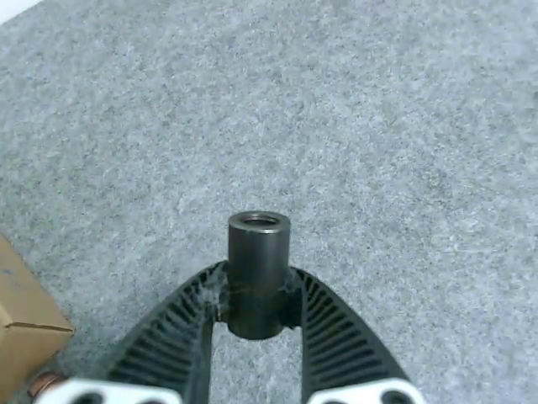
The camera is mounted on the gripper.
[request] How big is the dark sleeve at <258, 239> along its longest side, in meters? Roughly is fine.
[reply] 0.04
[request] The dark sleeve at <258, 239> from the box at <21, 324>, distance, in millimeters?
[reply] 160
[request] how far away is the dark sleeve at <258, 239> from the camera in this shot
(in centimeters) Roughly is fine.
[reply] 11
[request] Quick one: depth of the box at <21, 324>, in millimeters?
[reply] 192
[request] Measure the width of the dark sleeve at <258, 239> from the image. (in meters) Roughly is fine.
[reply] 0.02
